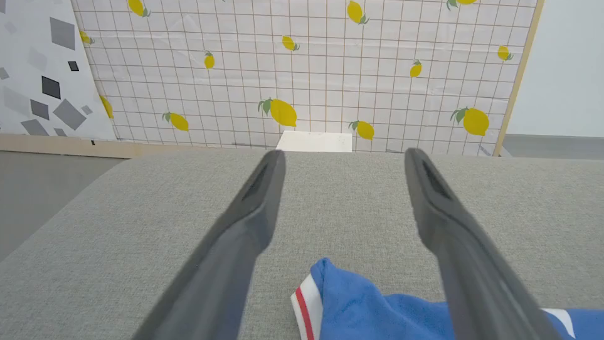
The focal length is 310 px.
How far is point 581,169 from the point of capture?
0.385m

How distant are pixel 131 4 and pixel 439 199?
1015mm

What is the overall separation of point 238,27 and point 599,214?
2.791ft

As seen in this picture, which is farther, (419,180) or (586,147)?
(586,147)

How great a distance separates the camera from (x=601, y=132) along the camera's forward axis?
1.018m

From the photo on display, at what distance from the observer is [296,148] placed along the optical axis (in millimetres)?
902

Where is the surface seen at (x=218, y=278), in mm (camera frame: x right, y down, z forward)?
(-18, 23, 70)

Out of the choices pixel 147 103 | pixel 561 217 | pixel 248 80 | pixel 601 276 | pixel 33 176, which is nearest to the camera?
pixel 601 276

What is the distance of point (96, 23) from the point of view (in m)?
0.876

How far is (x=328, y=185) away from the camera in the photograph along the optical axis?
37.0cm

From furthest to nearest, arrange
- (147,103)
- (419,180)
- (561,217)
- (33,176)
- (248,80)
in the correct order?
(33,176), (147,103), (248,80), (561,217), (419,180)

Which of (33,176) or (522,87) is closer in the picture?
(522,87)

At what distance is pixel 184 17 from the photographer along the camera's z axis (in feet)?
2.726

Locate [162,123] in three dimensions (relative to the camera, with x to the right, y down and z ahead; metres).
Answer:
(-0.457, -0.155, 1.042)

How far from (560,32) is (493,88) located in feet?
1.171

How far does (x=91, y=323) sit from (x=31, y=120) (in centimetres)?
121.6

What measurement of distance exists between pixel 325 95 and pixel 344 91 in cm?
5.9

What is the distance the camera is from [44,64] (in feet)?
3.206

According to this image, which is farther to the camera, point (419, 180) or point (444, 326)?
point (444, 326)

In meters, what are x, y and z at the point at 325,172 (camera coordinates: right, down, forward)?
(0.031, 0.003, 0.398)

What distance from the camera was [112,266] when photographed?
0.967 ft

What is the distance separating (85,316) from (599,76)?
143.3cm

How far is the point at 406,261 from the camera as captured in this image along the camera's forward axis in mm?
268
